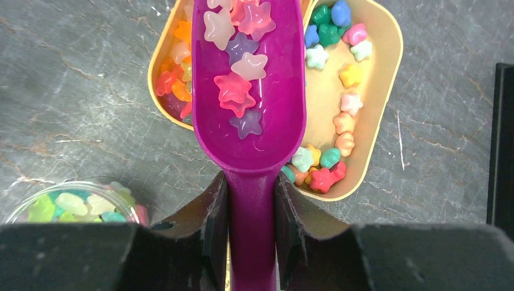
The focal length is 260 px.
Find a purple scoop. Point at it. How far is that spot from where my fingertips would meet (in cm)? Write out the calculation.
Where the fingertips would meet: at (252, 175), depth ≈ 15.0 cm
Purple scoop: at (250, 157), depth ≈ 13.5 cm
Ahead = object depth - fingertip depth = 13.5 - 15.0 = -1.5 cm
Right of the fingertips ≈ -0.1 cm
Down from the fingertips ≈ -1.1 cm
Straight-line distance = sqrt(ahead^2 + right^2 + down^2) = sqrt((-1.5)^2 + (-0.1)^2 + (-1.1)^2) = 1.9 cm
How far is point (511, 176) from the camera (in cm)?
31.9
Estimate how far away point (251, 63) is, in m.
0.154
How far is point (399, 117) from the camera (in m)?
0.301
